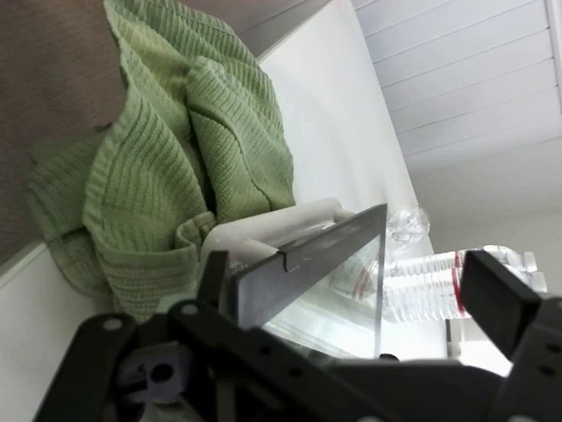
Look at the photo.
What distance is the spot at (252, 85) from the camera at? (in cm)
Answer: 34 centimetres
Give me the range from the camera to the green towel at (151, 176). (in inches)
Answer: 8 inches
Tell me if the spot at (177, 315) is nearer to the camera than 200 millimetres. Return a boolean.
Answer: true
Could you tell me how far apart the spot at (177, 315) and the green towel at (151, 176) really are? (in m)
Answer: 0.11 metres
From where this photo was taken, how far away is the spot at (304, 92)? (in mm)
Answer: 504 millimetres
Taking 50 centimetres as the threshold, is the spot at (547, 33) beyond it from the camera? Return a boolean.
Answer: true
